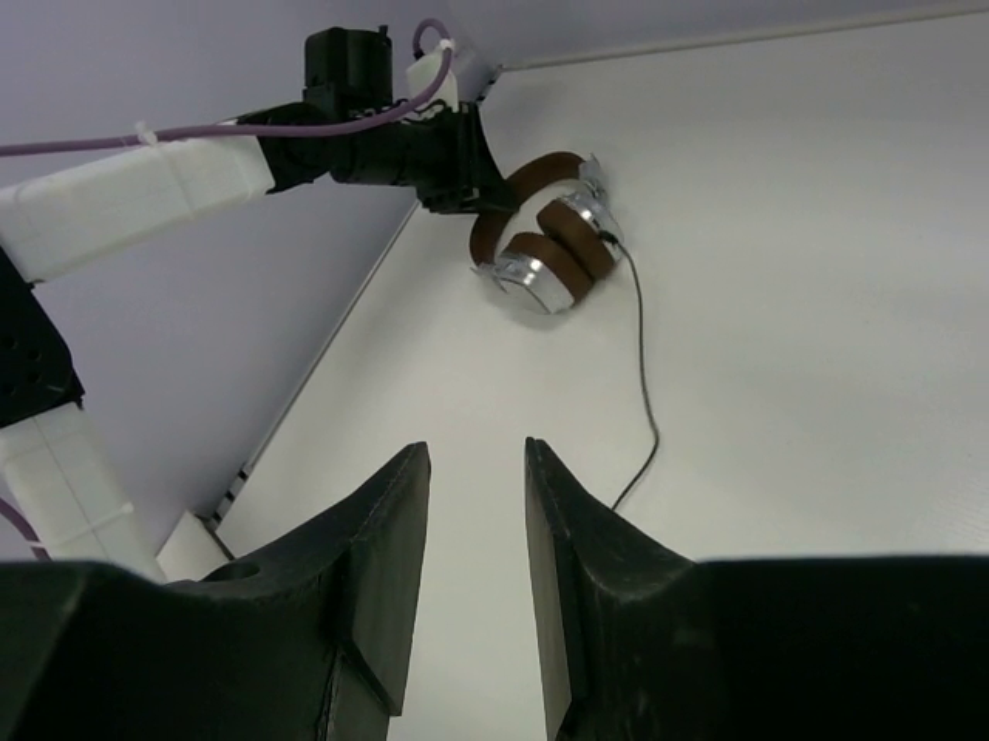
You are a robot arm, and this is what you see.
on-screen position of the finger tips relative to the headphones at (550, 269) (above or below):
below
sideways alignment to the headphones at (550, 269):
5.1 cm right
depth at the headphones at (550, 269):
51.1 cm
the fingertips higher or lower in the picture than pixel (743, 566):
higher
